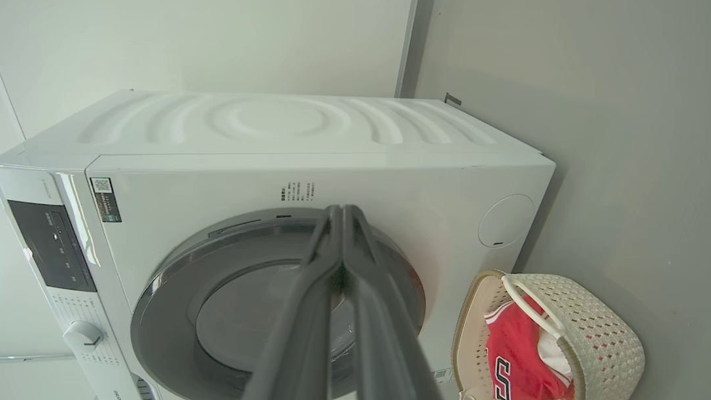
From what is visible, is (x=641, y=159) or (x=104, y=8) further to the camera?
(x=104, y=8)

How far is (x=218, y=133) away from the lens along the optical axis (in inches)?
13.74

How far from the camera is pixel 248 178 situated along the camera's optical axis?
29.6cm

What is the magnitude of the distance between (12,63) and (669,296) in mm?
1178

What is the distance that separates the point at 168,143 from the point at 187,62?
52.2 centimetres

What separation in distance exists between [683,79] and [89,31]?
978mm

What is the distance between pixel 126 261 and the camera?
0.32 meters

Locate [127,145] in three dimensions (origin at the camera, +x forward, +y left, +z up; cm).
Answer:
(30.8, 23.4, 5.6)

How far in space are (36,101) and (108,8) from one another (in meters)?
0.28

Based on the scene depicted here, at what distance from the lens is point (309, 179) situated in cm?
31.1

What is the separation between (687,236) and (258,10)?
32.19 inches

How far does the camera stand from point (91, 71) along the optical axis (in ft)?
2.20

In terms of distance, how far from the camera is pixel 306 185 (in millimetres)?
314

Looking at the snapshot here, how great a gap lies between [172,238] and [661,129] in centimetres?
50.7

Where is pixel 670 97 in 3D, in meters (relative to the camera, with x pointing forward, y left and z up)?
(0.324, -0.311, 0.101)

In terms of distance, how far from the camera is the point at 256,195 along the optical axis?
305 mm

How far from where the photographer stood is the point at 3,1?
0.56m

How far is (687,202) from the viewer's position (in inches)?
12.49

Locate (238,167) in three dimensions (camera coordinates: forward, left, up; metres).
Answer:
(0.292, 0.109, 0.030)
